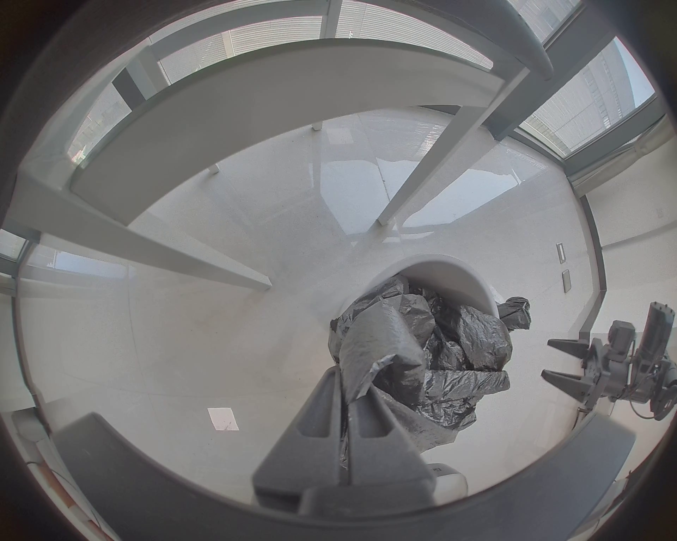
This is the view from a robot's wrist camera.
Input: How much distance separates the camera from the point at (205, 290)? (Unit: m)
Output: Approx. 0.374 meters
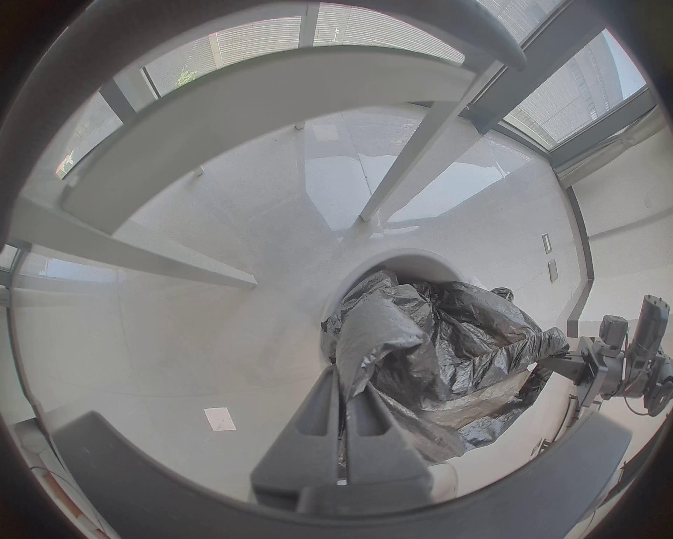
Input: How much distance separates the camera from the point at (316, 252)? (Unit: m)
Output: Approx. 0.432 meters
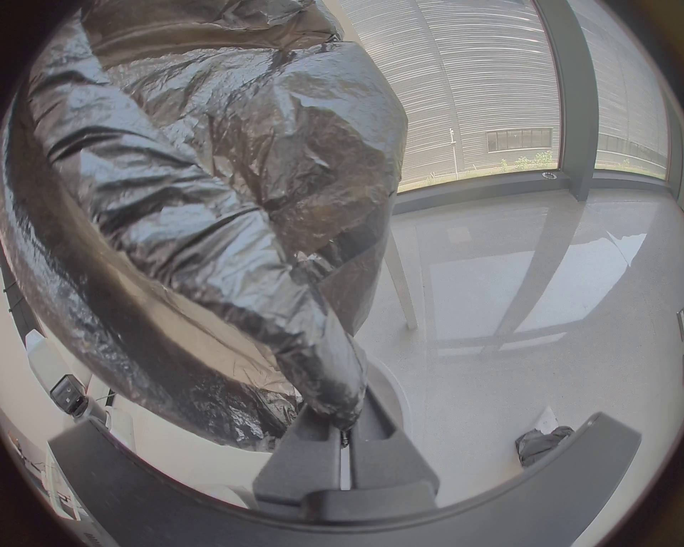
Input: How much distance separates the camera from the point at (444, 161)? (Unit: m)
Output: Approx. 0.636 meters
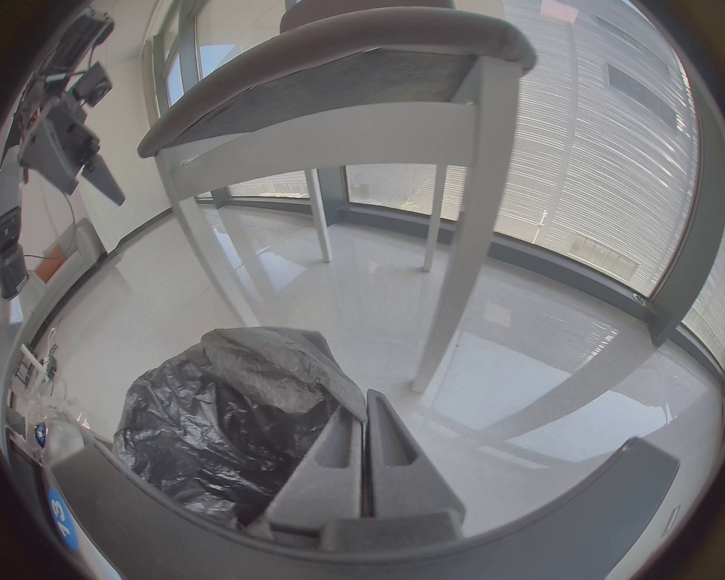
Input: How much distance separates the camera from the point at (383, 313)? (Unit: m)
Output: Approx. 0.473 meters
